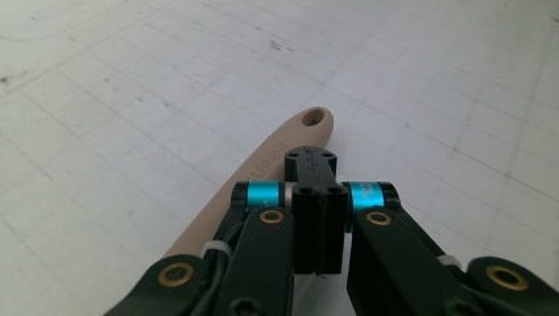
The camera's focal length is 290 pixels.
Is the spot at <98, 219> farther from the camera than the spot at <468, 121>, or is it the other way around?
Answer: The spot at <468, 121>.
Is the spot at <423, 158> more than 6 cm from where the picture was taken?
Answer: Yep.
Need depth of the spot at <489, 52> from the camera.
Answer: 17.7 cm.
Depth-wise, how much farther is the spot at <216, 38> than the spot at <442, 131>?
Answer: 3.6 cm.
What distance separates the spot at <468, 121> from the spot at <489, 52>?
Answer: 6.8 cm.
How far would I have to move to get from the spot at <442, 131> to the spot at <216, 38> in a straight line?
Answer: 13.8 cm.
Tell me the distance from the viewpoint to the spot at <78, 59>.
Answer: 16.1 cm.
